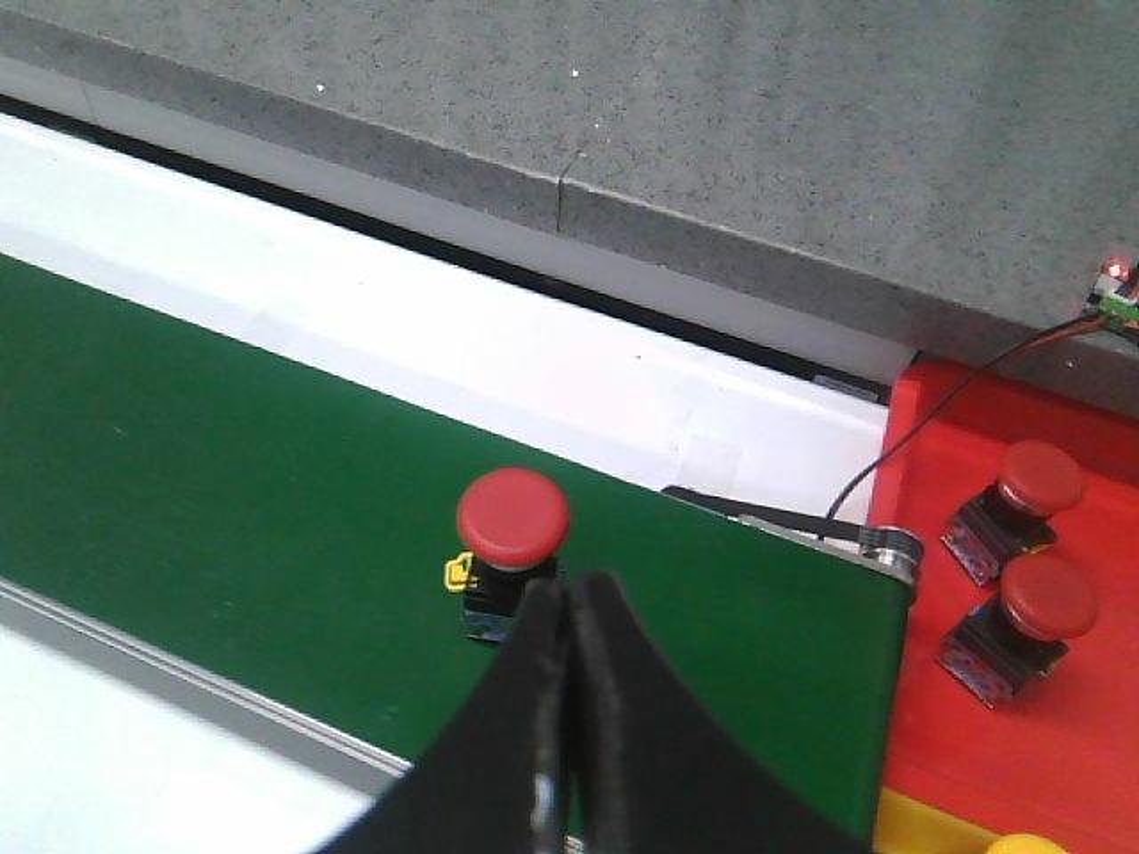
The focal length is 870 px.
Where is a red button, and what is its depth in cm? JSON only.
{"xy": [511, 511], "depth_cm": 30.0}
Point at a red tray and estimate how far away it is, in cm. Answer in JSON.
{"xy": [1045, 765], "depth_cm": 39.2}
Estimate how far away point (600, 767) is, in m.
0.075
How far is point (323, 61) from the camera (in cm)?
55.7
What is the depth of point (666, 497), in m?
0.390
